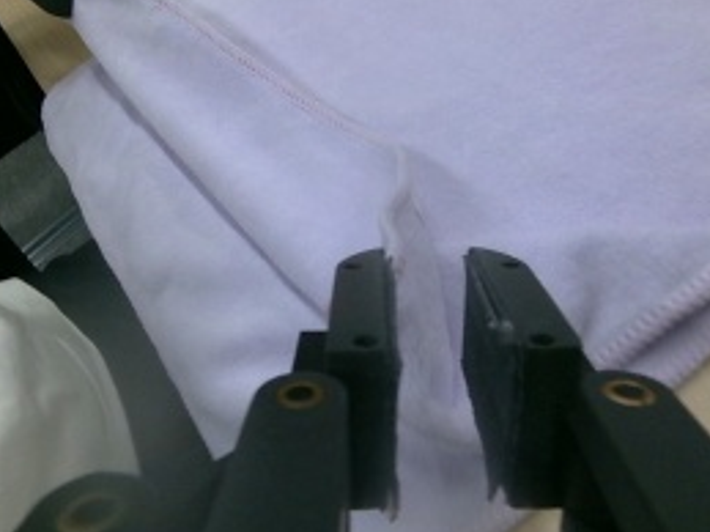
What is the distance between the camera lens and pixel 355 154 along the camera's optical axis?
8.71 inches

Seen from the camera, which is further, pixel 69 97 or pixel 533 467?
pixel 69 97

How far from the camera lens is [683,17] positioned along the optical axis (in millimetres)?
215

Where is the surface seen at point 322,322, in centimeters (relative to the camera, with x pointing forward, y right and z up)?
(18.9, -1.0, -1.8)

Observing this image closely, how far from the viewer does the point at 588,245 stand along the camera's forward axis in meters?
0.17

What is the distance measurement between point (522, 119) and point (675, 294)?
89 mm

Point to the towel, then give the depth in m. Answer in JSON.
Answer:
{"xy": [563, 86], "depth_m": 0.216}

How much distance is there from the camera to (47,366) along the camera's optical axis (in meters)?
0.28

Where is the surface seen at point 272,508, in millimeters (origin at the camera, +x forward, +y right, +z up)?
(53, -7, -21)

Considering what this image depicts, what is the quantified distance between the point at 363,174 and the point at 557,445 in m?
0.15

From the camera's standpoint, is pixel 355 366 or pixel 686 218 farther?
pixel 686 218

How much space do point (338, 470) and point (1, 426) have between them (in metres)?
0.24

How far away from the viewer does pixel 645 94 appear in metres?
0.20

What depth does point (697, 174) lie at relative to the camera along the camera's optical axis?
17.7 centimetres

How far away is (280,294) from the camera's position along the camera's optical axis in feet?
0.66

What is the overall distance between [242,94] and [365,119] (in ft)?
0.19

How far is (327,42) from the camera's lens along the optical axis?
0.29 metres

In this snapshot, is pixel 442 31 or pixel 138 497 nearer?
pixel 138 497
